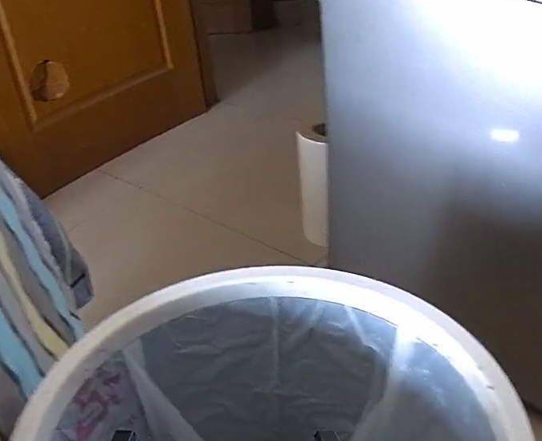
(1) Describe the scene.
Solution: A round white bin with a plastic liner is in the foreground on a tiled floor. A shiny silver surface like a fridge stands on the right, with a white cylinder beside it. A brown wooden door is at the upper left, and striped fabric hangs at the left edge.
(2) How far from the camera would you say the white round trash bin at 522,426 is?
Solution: Around 186 millimeters.
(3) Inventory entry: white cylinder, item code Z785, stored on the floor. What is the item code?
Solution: It is Z785.
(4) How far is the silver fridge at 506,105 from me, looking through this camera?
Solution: Around 508 millimeters.
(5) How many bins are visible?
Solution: There is one bin in view.
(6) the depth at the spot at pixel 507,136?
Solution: Around 524 millimeters.
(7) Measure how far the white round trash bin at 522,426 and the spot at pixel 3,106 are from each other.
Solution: Around 1359 millimeters.
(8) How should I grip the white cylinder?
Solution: Gently around its sides, keeping it upright.
